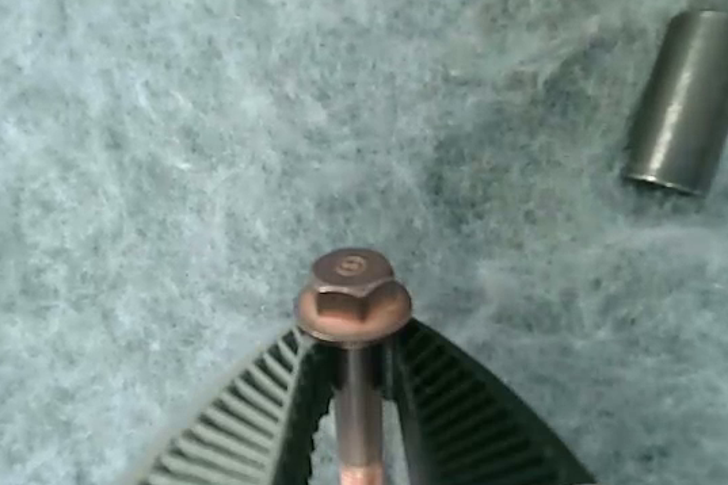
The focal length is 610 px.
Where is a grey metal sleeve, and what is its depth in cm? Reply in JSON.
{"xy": [694, 91], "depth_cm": 11.0}
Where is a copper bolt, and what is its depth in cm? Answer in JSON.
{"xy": [354, 302], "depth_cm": 10.4}
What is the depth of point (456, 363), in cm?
10.6
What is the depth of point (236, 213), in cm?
12.1
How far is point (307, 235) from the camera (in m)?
0.122
